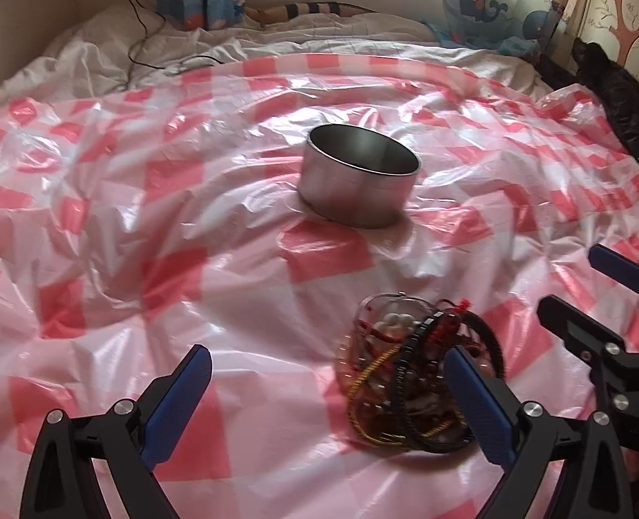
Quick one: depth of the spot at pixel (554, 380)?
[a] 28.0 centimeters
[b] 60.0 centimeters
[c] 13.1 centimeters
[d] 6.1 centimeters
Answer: c
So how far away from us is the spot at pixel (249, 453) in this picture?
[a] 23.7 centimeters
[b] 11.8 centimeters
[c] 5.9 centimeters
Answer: b
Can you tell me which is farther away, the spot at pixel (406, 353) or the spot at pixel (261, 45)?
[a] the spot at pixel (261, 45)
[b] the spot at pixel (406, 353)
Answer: a
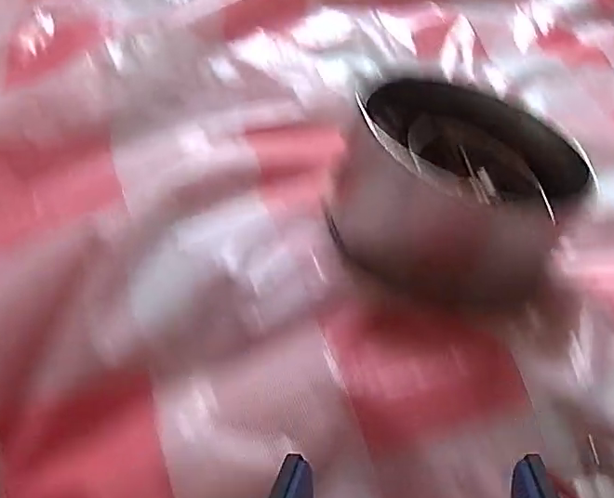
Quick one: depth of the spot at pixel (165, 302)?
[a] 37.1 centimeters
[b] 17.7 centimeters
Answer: b
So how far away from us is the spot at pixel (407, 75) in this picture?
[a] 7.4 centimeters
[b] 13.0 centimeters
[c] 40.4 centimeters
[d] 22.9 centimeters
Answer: d
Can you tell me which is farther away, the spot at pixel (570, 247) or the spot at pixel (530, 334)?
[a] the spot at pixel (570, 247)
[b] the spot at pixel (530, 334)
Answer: a
